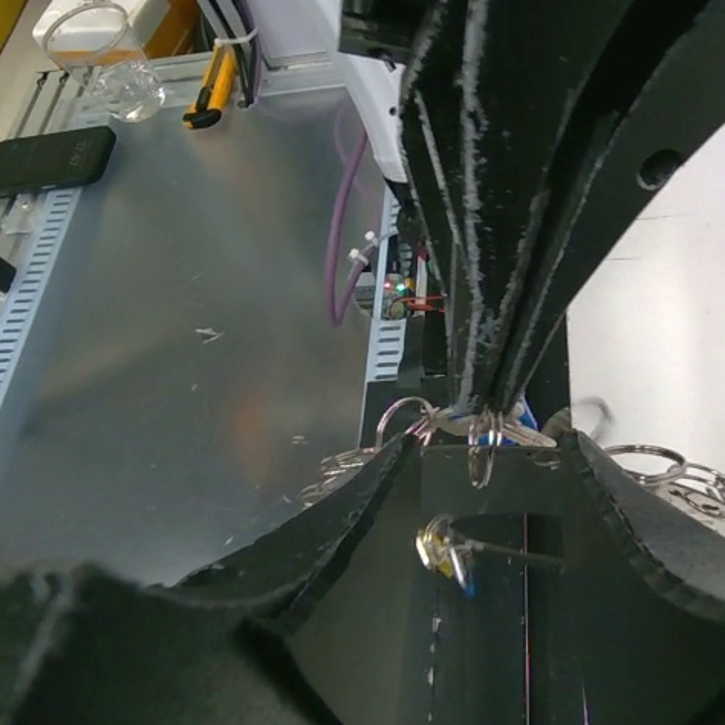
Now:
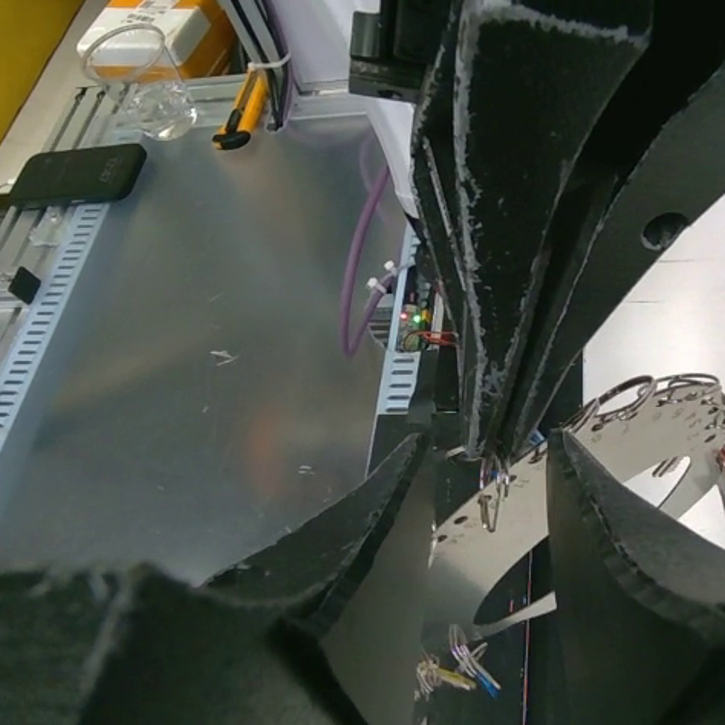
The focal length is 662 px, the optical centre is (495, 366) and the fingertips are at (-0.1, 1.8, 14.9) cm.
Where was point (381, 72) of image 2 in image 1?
[372, 29]
